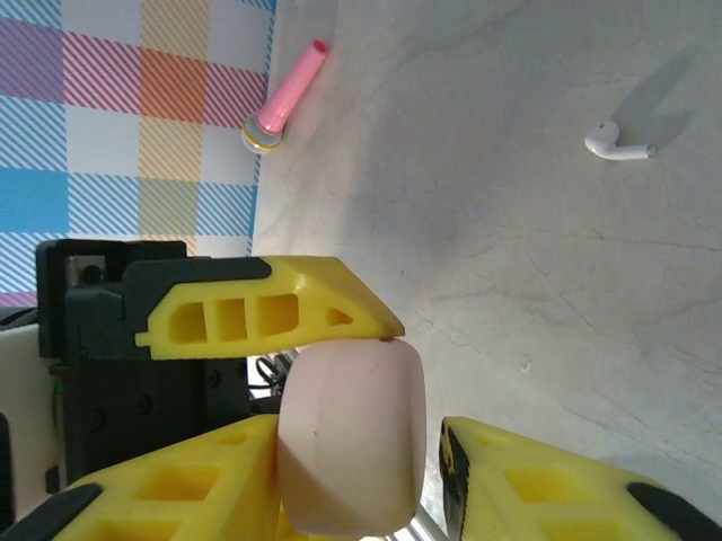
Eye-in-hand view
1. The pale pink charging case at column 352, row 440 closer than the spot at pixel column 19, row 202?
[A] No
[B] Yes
B
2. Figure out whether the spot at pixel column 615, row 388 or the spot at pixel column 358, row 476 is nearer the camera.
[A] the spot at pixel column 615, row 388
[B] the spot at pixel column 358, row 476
B
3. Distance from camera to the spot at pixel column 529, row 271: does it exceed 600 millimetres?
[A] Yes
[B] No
B
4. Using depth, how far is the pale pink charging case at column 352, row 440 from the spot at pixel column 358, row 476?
6 millimetres.
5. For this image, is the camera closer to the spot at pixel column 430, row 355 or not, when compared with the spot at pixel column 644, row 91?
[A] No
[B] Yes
A
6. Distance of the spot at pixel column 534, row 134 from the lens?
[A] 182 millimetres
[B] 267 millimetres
B
